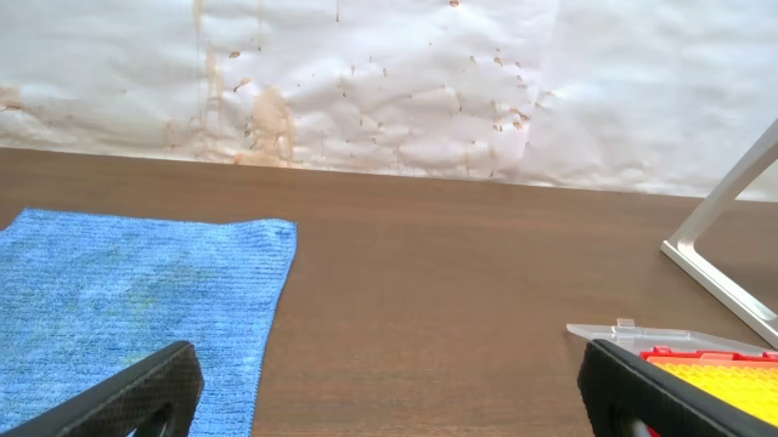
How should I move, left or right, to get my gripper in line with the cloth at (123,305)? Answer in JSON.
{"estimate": "left"}
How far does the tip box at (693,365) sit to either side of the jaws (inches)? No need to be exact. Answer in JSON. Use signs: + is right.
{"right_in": 8}
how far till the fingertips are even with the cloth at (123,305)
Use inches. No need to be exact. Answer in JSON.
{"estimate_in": 7}
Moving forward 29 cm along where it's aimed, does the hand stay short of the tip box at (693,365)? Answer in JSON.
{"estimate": false}
